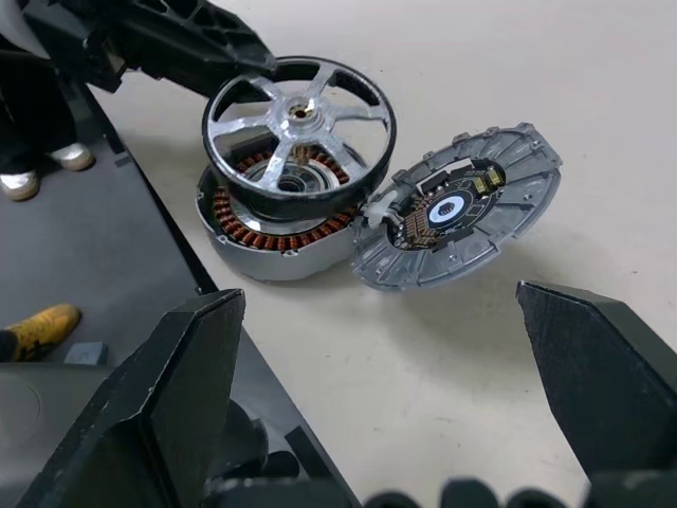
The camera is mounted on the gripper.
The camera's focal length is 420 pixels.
Distance, the surface at (154, 146) to the lid seen at (457, 206) in cm? Leave out the unit.

21.3

Could you estimate how far the lid seen at (457, 206) is from the camera in cm? Leave out the unit.

16.8

Tell me the distance from the viewpoint to the motor housing seen at (277, 232). In cm, please. Leave out the unit.

20.7

I need to know if the spoked rotor seen at (298, 115) is closer than 8.2 centimetres to the camera. Write 1 for yes and 0 for no.

0

Would you say the surface at (255, 449) is behind the surface at (226, 303), depth-wise, from the camera's view? Write 1 for yes and 0 for no.

1

Compute the norm of the vector from the surface at (224, 328) to the spoked rotor seen at (298, 115). In cm, please. Leave out the unit.

11.9

